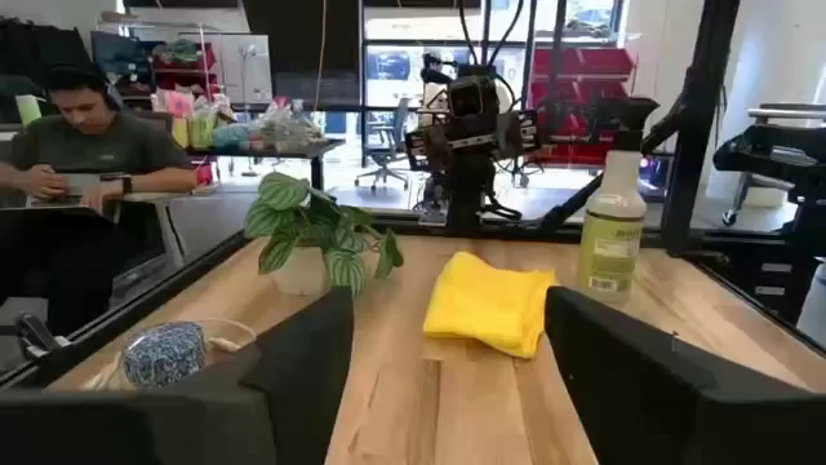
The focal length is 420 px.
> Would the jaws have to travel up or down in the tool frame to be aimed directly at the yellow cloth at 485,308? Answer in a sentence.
Move the gripper down.
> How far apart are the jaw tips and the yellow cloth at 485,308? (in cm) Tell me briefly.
Around 34.6 centimetres to the yellow cloth at 485,308.
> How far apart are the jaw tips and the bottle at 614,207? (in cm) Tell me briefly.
Around 40.8 centimetres to the bottle at 614,207.
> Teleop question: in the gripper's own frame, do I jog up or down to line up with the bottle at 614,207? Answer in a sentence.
Shift down.
